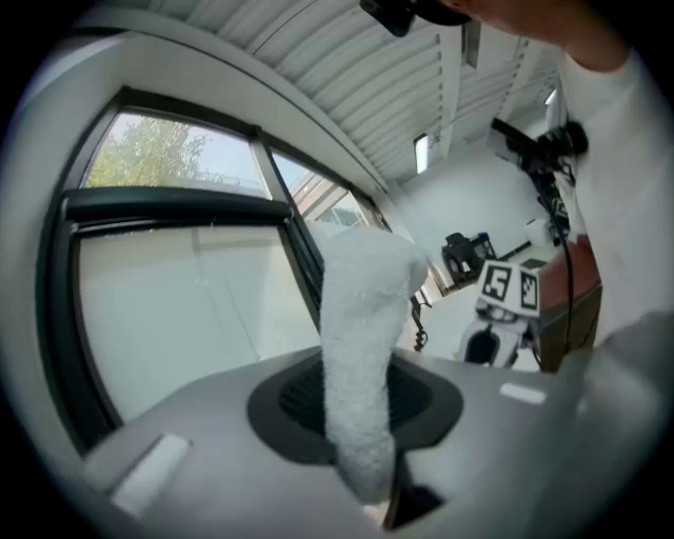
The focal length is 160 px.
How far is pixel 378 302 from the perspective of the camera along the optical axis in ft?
0.27

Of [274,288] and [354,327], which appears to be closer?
[354,327]

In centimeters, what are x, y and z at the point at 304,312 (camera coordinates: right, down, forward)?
(-16.6, 20.3, 68.2)

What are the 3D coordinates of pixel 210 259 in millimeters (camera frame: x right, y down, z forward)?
(-437, -24, 438)

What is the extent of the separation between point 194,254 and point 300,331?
0.48 metres

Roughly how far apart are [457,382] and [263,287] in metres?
0.63

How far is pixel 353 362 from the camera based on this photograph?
0.248 feet

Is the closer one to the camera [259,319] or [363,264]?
[363,264]

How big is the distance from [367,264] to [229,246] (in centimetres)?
61.9

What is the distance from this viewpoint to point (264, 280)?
1.931 ft

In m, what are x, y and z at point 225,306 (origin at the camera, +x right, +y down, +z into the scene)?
(-0.358, 0.124, 0.419)

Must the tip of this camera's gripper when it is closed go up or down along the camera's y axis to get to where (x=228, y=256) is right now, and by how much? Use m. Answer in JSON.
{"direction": "up", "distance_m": 0.091}

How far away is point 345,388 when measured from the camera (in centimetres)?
7.4

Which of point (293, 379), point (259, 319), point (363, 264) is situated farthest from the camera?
point (259, 319)

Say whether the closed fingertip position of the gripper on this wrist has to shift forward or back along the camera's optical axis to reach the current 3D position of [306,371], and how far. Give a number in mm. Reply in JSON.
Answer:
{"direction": "back", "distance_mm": 40}

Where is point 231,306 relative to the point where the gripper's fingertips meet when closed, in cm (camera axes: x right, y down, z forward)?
(-35.7, 7.3, 32.3)

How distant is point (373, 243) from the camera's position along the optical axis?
0.303 feet

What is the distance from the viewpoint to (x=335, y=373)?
77 mm

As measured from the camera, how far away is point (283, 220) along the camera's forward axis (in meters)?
0.76

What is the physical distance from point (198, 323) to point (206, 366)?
11.7cm

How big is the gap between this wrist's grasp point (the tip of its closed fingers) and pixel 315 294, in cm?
59.1

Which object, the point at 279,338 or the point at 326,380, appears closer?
the point at 326,380

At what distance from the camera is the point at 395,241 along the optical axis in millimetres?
96

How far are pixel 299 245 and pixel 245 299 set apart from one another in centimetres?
33.9

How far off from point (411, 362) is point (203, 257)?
603 millimetres

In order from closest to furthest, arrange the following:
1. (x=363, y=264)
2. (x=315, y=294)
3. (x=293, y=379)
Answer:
(x=293, y=379), (x=363, y=264), (x=315, y=294)

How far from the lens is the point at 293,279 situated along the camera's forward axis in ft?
2.35
